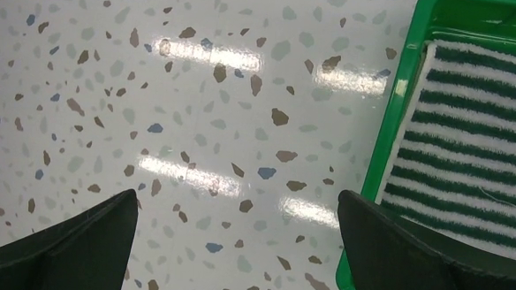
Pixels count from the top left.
The gripper needs to line up with the striped towel at 450,173; what side-to-side move does that take? 168 mm right
How far ahead, along the approach direction, is the green plastic tray at 456,10 from the gripper fingers? ~164 mm
how much to nudge the hand left or right for the green plastic tray at 456,10 161 mm right
How far forward, along the gripper's axis, is the striped towel at 450,173 from the tips of the jaws? ~83 mm
